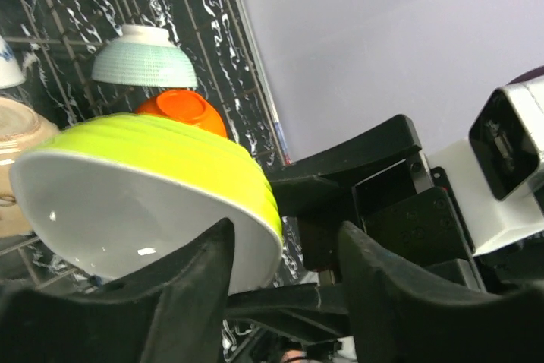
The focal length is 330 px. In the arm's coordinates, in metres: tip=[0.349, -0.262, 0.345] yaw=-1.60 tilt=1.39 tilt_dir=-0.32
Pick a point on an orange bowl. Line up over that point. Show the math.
Orange bowl: pixel (178, 104)
Where the gripper would land: (3, 265)
Gap right in the picture ≈ 0.066 m
Gap up in the picture ≈ 0.168 m
Picture right, in the arm's axes = (cos(yaw), sin(yaw)) = (cos(-1.60), sin(-1.60)) = (-0.029, -1.000)
Picture up, in the arm's axes = (-sin(yaw), cos(yaw)) = (1.000, -0.029)
Move = gap right × picture right + gap up × picture up = 0.066 × (-0.029, -1.000) + 0.168 × (1.000, -0.029) = (0.166, -0.071) m
Goal = tip + move = (0.349, -0.262) + (0.166, -0.071) = (0.515, -0.333) m
Distance to move = √(0.166² + (-0.071)²) = 0.181 m
Lined up before the move (within 0.02 m)? 0.181 ≥ 0.02, so no
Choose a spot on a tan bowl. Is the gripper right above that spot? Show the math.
Tan bowl: pixel (11, 128)
Where the gripper would land: (3, 265)
Gap right in the picture ≈ -0.060 m (measured parallel to the ground, though from here the point appears right of the landing spot)
Gap up in the picture ≈ 0.080 m
Picture right, in the arm's axes = (cos(yaw), sin(yaw)) = (cos(-1.60), sin(-1.60)) = (-0.029, -1.000)
Picture up, in the arm's axes = (-sin(yaw), cos(yaw)) = (1.000, -0.029)
Move = gap right × picture right + gap up × picture up = -0.060 × (-0.029, -1.000) + 0.080 × (1.000, -0.029) = (0.082, 0.058) m
Goal = tip + move = (0.349, -0.262) + (0.082, 0.058) = (0.431, -0.204) m
Distance to move = √(0.082² + 0.058²) = 0.100 m
Lined up (within 0.02 m)? 0.100 ≥ 0.02, so no
